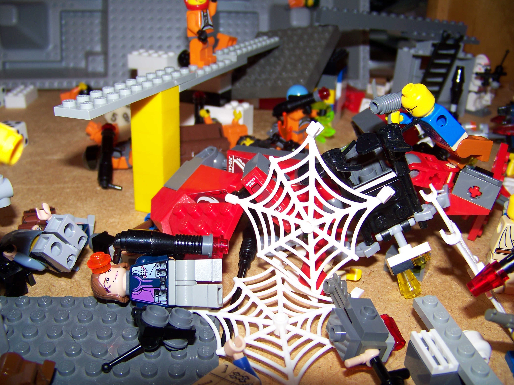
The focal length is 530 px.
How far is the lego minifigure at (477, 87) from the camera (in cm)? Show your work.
Edges: (484, 54), (474, 113)
Actual size ~ 4.5 cm
Size in pixels = sqrt((484 - 474)**2 + (113 - 54)**2) = 60 px
Distance = focal length * actual size / size in pixels = 530 * 4.5 / 60 = 39.8 cm
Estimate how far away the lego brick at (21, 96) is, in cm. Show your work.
Edges: (4, 97), (37, 97)
Actual size ~ 2.6 cm
Size in pixels = 37 - 4 = 33 px
Distance = focal length * actual size / size in pixels = 530 * 2.6 / 33 = 41.8 cm
